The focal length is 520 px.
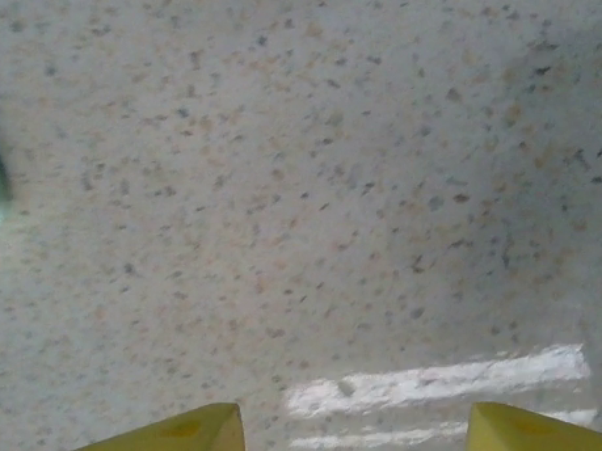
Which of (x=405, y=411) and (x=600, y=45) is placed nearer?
(x=600, y=45)

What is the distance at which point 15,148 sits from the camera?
187mm

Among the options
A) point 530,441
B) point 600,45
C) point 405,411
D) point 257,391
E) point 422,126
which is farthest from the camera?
point 257,391

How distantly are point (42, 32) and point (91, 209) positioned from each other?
0.057m

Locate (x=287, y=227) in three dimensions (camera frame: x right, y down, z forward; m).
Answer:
(-0.003, 0.001, 0.147)

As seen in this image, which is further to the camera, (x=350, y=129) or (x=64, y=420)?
(x=64, y=420)

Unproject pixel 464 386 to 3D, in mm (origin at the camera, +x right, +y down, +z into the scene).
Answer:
(45, 44, 136)

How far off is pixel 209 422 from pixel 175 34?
108 millimetres

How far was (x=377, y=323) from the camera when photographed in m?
0.143

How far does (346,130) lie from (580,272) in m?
0.066

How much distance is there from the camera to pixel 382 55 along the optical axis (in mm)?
123

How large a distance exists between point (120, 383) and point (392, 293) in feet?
0.385

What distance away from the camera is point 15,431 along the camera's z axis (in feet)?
0.777

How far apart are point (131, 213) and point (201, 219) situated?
0.088ft

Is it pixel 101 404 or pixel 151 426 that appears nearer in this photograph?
pixel 151 426

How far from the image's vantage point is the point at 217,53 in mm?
142

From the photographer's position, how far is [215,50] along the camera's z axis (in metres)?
0.142

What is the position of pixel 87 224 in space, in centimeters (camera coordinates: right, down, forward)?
(-7.2, 0.0, 18.1)

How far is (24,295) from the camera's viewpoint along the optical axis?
0.207 m

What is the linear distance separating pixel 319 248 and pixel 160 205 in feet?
0.178

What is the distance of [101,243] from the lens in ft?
0.592

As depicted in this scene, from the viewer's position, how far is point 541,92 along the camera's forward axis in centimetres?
10.9

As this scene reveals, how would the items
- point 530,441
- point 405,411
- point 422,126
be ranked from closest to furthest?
point 530,441
point 422,126
point 405,411
